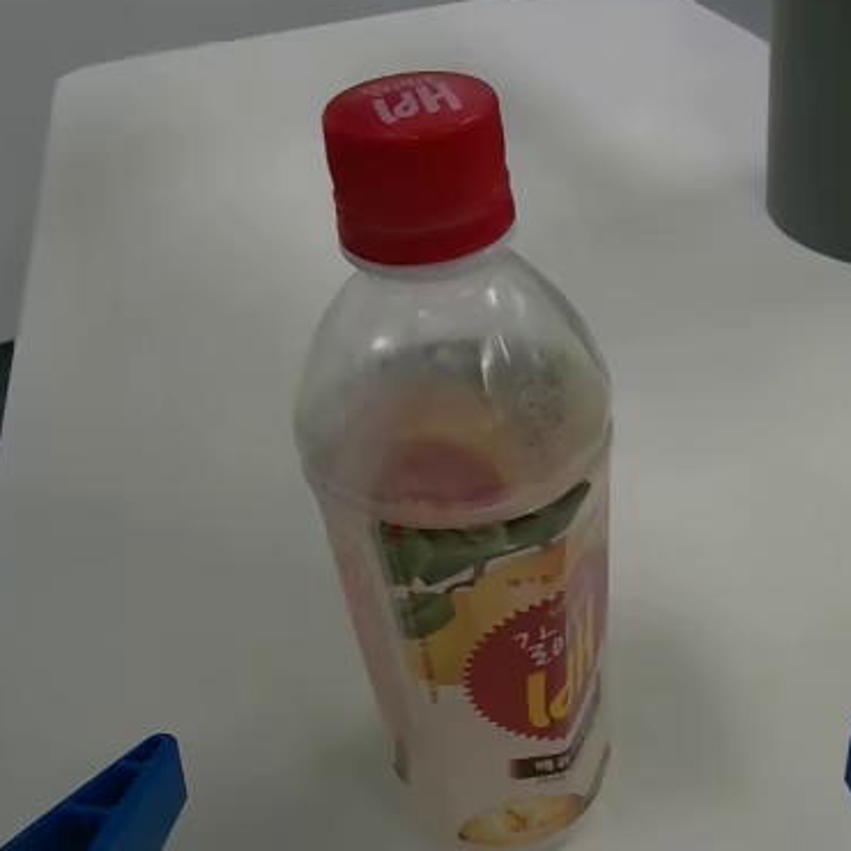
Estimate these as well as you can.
Q1. Do you know how wide the bottle is in cm?
A1. roughly 6.2 centimetres

Q2. The red cap width in cm?
A2. My estimate is 2.8 centimetres.

